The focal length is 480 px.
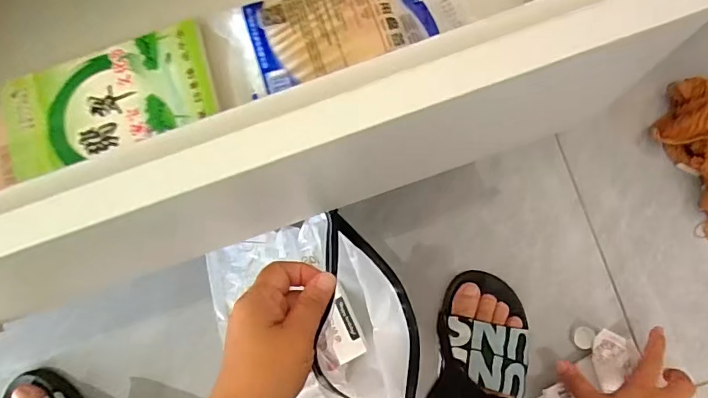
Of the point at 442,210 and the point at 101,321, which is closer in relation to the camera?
the point at 442,210

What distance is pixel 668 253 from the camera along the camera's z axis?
1.805 feet

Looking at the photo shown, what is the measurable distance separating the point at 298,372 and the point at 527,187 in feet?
1.26

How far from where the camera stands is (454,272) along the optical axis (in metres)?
0.58

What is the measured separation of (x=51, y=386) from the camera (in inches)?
24.70

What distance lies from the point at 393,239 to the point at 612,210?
27.3 centimetres

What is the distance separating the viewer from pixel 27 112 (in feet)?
1.10

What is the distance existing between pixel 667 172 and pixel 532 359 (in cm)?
29.3

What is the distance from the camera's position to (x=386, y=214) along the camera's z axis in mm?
592

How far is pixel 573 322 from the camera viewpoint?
21.93 inches

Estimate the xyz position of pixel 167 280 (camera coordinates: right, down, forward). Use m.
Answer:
(-0.263, 0.117, 0.704)

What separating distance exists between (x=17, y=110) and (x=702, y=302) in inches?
27.20

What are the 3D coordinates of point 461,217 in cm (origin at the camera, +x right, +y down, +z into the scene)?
(13.6, 2.3, 58.6)

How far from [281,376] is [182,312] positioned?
1.475 ft

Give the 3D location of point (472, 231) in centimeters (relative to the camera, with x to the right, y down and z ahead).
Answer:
(14.9, 4.1, 58.2)

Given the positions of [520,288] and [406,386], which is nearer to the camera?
[406,386]

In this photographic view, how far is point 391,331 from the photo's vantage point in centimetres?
46.1

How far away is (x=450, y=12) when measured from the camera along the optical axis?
30.8 cm

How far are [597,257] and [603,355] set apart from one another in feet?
0.38

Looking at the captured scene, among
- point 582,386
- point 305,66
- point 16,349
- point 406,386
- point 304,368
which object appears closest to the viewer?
point 305,66

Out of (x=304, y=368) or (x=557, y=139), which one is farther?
(x=557, y=139)

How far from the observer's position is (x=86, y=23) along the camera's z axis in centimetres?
50.2

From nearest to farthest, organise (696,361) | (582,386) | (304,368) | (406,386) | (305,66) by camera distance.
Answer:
1. (305,66)
2. (304,368)
3. (406,386)
4. (582,386)
5. (696,361)
